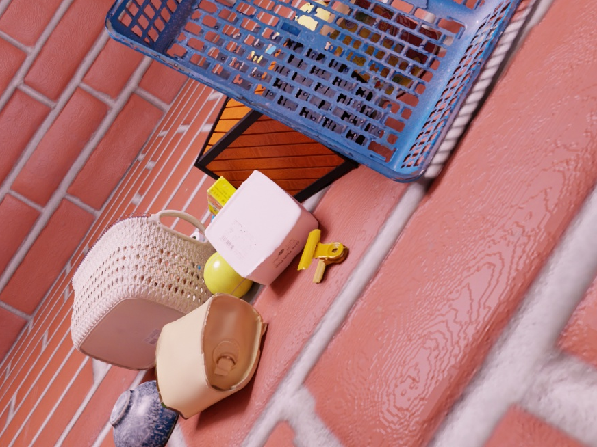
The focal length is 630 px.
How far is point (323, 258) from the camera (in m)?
0.64
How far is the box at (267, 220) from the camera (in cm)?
76.5
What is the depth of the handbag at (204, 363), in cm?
70.8
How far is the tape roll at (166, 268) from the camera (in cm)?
107.5
